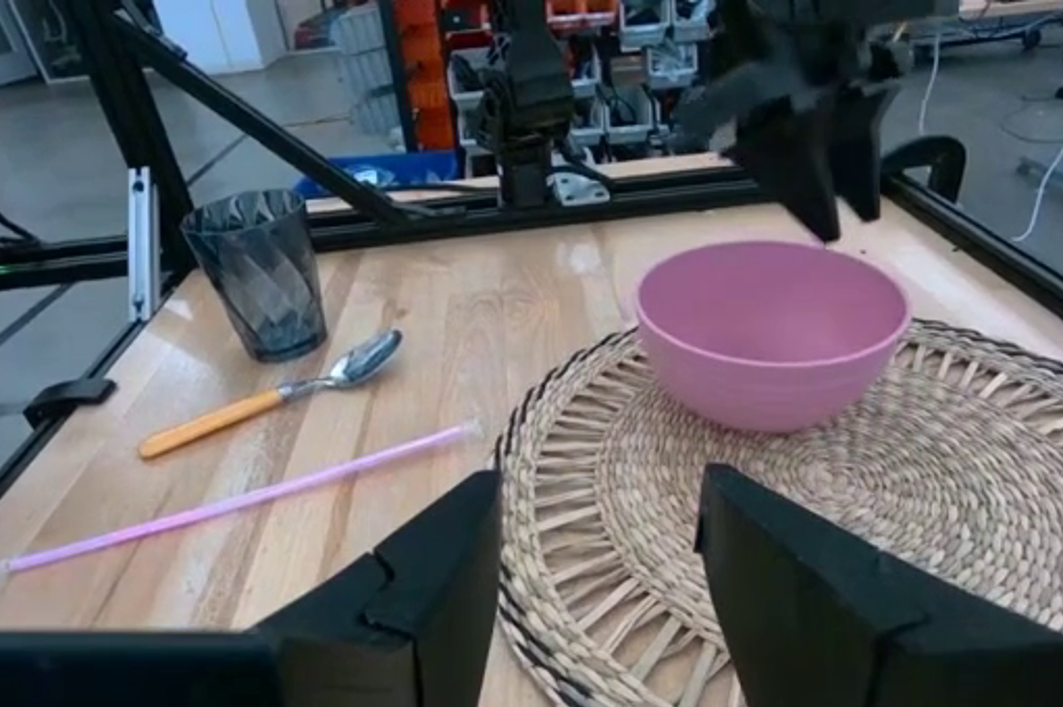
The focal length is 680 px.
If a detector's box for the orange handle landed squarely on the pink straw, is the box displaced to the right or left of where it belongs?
Left
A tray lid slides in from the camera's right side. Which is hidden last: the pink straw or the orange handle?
The pink straw
